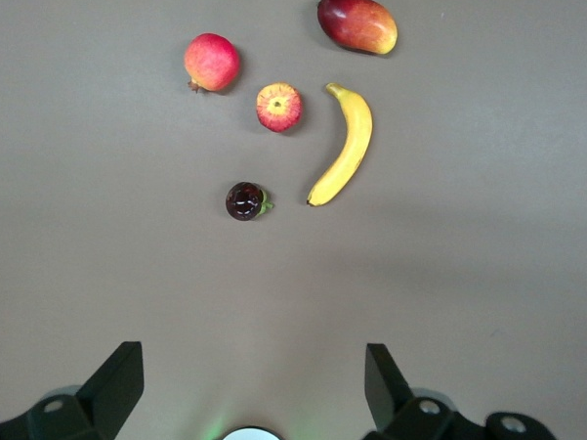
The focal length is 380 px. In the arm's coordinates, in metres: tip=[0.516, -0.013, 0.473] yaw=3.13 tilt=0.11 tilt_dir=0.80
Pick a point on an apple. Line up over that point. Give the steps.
Apple: at (279, 108)
Spot straight below the gripper: (292, 209)
Gap right in the picture ≈ -0.014 m
Gap up in the picture ≈ 0.158 m
Picture right, in the arm's axes = (cos(yaw), sin(yaw)) = (cos(3.13), sin(3.13)) = (-1.000, 0.012)
Picture up, in the arm's axes = (-sin(yaw), cos(yaw)) = (-0.012, -1.000)
Move = gap right × picture right + gap up × picture up = -0.014 × (-1.000, 0.012) + 0.158 × (-0.012, -1.000) = (0.012, -0.158) m
New position = tip + move = (0.516, -0.013) + (0.012, -0.158) = (0.528, -0.171) m
Distance to move = √(0.012² + (-0.158)²) = 0.158 m
Lined up to begin with (within 0.02 m)? 0.158 ≥ 0.02, so no
